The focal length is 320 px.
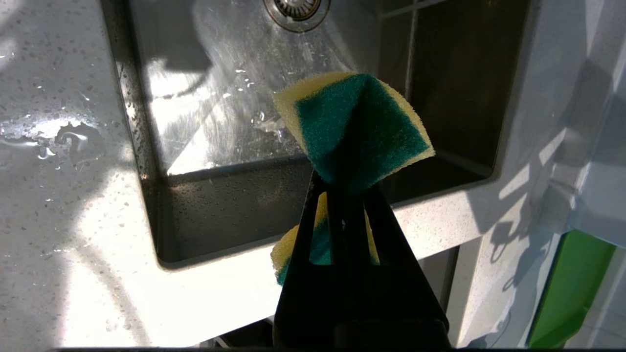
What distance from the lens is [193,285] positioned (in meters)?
0.318

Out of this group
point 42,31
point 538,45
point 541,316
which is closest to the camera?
point 42,31

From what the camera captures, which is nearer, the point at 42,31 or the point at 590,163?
the point at 42,31

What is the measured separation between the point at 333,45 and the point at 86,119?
422 millimetres

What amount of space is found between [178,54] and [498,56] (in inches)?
18.02

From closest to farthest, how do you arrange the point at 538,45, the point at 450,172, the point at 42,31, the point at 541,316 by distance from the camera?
the point at 42,31 → the point at 538,45 → the point at 450,172 → the point at 541,316

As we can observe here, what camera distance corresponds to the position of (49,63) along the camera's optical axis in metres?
0.216

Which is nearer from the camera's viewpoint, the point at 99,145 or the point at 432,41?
the point at 99,145

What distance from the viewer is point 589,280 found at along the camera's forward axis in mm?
873

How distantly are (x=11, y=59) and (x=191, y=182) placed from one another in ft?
0.942

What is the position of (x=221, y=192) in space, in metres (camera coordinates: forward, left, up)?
(0.451, 0.131, -0.018)

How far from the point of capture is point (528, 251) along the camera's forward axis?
62.9 centimetres

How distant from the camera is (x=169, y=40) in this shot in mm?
426

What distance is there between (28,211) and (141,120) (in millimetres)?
156

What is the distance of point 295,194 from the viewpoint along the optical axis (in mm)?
463

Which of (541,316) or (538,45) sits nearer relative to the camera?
(538,45)

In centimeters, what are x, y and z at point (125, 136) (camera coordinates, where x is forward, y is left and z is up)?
(25.1, 15.0, 3.5)

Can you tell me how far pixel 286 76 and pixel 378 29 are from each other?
198 mm

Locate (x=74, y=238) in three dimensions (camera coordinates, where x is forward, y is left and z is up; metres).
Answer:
(0.255, 0.195, -0.047)

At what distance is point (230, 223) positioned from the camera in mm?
384

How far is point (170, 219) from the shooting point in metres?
0.388

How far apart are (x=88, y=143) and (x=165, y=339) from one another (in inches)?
8.23

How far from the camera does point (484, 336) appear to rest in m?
0.685
